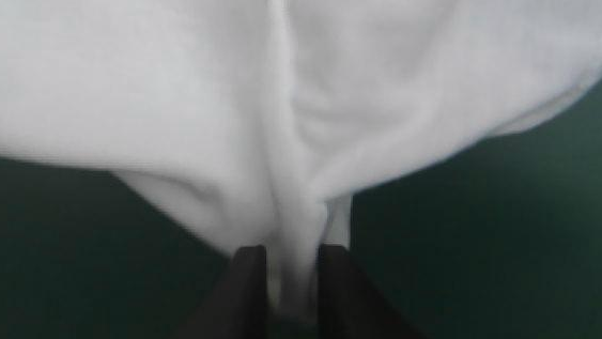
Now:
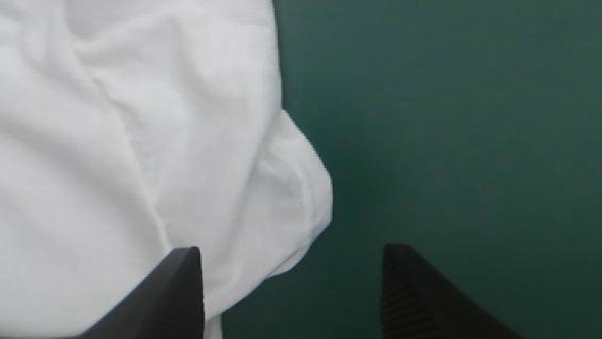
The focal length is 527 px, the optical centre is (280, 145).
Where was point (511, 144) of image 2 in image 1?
out of view
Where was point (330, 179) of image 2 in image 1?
out of view
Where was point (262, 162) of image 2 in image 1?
out of view
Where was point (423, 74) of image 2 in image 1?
out of view
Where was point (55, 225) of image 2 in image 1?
out of view
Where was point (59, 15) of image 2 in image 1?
out of view
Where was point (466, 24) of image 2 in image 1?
out of view
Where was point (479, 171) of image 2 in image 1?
out of view
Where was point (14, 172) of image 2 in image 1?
out of view
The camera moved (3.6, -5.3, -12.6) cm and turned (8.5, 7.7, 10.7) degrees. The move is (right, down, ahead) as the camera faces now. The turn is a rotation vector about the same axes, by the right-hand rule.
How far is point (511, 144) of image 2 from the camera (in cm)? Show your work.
In image 1: out of view, so can't triangulate
Depth ≈ 25.1 cm
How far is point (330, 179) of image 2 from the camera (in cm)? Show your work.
In image 1: out of view, so can't triangulate
Depth ≈ 25.9 cm
